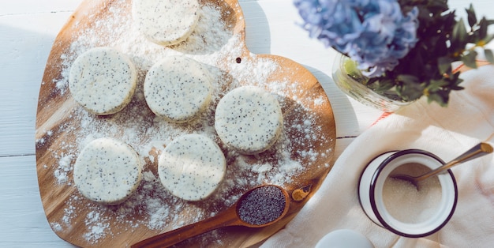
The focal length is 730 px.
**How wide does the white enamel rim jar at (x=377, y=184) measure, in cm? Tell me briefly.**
It's about 8.2 cm across.

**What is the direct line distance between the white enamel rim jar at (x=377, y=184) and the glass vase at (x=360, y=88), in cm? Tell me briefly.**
~9.6 cm

